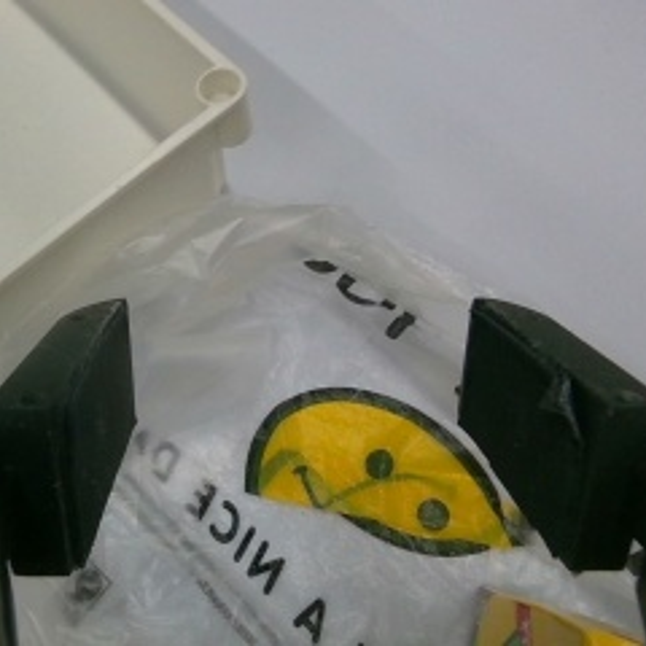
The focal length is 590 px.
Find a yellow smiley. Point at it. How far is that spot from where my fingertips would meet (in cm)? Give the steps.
Where the fingertips would meet: at (311, 356), depth: about 11.2 cm
Yellow smiley: at (356, 458), depth: about 23.8 cm
Forward = object depth - fingertip depth = 23.8 - 11.2 = 12.6 cm
Right of the fingertips: about 2.8 cm
Down from the fingertips: about 4.9 cm
Total distance = sqrt(forward^2 + right^2 + down^2) = sqrt(12.6^2 + 2.8^2 + 4.9^2) = 13.8 cm
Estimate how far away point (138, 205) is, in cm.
22.1
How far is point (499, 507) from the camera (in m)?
0.22
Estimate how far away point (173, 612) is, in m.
0.23
